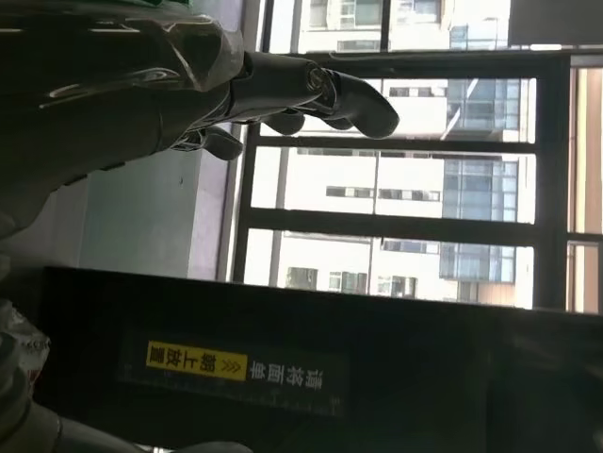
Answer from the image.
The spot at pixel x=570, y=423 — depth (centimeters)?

28.0

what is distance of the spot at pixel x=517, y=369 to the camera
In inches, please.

11.4

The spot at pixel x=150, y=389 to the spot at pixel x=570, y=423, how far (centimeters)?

32.0

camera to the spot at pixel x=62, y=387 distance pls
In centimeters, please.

35.3

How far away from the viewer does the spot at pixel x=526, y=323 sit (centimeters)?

29.3

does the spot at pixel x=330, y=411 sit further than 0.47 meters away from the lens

nope

